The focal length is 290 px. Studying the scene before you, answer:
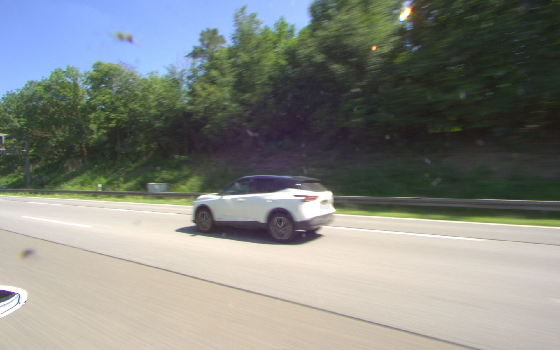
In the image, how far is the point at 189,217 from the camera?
38.8 ft

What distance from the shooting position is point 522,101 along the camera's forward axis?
15463 mm

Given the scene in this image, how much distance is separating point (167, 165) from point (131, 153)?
13575 mm

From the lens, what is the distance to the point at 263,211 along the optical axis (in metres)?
7.22

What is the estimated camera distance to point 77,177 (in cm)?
4058

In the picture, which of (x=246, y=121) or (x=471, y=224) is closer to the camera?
(x=471, y=224)

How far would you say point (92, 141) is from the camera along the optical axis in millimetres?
45320

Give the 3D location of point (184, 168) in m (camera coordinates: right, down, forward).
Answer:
(-9.79, -1.14, 29.13)

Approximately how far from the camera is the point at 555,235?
776 cm

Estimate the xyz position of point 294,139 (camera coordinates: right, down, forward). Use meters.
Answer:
(1.40, -3.88, 28.34)

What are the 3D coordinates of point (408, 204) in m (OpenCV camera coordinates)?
(5.42, 0.98, 12.07)

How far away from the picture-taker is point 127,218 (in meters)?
11.7

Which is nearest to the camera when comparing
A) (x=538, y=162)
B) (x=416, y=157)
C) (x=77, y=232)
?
(x=77, y=232)

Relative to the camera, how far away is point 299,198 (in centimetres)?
669

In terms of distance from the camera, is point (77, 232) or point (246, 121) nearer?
point (77, 232)

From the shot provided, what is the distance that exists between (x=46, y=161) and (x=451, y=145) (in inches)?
2708

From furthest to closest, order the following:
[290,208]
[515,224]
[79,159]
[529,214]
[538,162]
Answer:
[79,159] > [538,162] > [529,214] > [515,224] > [290,208]

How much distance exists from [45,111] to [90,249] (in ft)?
158

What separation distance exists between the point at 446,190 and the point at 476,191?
128cm

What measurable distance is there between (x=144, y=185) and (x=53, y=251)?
83.8ft

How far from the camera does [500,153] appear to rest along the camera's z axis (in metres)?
16.0

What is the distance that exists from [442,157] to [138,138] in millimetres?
34207

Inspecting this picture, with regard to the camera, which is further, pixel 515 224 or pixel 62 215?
pixel 62 215
